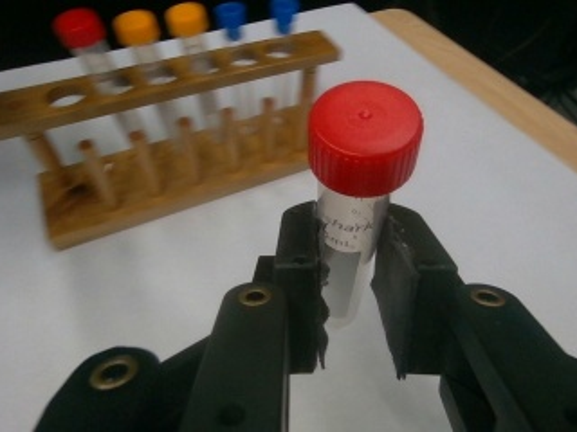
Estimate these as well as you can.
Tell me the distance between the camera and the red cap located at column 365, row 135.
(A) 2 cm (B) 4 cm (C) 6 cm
C

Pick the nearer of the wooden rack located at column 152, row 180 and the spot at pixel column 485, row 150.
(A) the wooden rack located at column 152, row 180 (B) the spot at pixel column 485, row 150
A

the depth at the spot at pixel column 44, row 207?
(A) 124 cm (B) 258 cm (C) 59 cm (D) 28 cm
D

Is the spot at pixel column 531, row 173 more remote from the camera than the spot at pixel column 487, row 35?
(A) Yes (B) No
B

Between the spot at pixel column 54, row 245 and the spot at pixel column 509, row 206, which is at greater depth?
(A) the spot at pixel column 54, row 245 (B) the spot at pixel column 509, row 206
B

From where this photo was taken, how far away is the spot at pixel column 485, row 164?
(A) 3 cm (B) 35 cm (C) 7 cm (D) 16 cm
B

